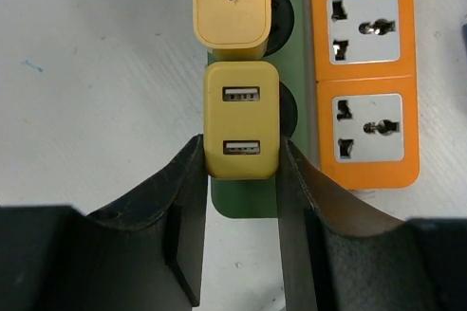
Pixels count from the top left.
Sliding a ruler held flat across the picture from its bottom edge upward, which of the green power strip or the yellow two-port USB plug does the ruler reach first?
the green power strip

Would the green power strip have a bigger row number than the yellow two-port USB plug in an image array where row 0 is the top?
yes

